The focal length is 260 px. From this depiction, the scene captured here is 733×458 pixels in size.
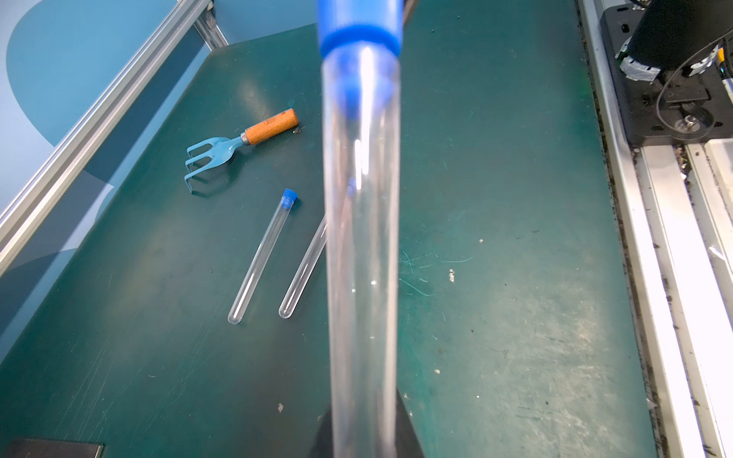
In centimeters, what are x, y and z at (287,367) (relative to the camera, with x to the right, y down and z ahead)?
(-6.8, 10.1, 23.5)

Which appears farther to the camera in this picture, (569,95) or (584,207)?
(569,95)

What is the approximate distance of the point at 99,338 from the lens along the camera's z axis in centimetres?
30.9

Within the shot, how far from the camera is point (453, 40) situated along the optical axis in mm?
370

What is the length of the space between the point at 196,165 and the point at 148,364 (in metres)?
0.266

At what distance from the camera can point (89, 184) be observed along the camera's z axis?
0.410 m

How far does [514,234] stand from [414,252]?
3.55 inches

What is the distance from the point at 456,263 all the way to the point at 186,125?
518 millimetres

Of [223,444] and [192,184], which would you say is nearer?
[223,444]

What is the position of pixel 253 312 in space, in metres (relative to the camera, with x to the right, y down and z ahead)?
(-0.113, 0.061, 0.268)

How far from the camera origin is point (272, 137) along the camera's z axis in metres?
0.385

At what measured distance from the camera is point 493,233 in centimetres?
23.7

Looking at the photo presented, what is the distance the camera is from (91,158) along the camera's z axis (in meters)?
0.406

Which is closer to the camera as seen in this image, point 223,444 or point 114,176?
point 223,444

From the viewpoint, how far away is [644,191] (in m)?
0.221

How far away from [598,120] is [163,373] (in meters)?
0.506

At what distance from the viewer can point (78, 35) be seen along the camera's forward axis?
38.9 cm

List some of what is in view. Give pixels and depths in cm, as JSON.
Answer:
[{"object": "rake", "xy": [222, 152], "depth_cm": 37.0}, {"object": "counter", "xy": [496, 237], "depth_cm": 23.5}]
